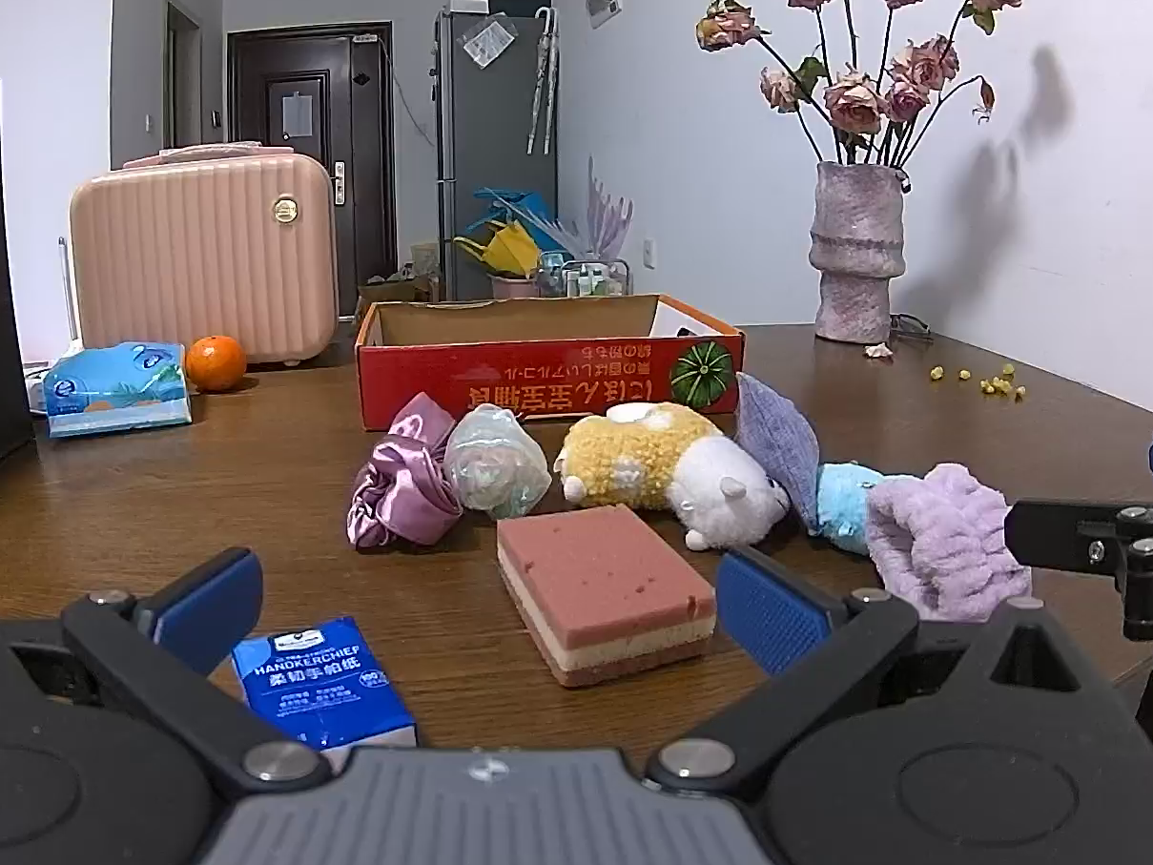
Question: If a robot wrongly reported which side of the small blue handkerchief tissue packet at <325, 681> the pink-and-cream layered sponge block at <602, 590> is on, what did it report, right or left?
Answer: left

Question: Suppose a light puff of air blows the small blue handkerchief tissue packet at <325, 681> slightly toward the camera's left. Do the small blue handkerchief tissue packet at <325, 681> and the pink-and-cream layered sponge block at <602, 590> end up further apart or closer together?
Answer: further apart

